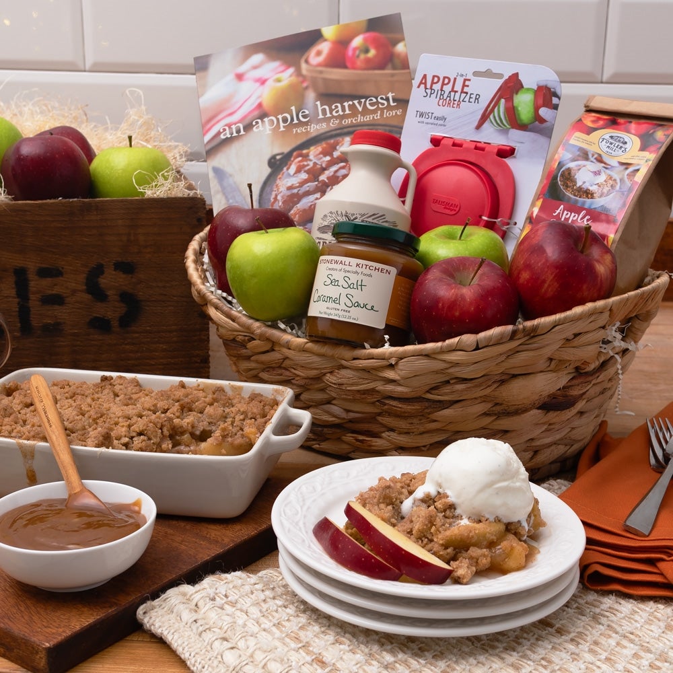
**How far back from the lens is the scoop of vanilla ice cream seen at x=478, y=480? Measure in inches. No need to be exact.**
31

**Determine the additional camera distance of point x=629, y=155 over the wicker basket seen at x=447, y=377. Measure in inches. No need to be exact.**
5

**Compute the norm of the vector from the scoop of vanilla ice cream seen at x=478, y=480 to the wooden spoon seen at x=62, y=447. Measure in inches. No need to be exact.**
12

